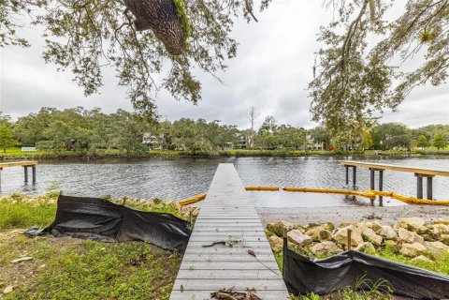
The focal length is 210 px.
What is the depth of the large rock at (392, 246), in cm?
407.0
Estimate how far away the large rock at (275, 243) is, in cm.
411.1
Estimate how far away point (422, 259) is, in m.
3.375
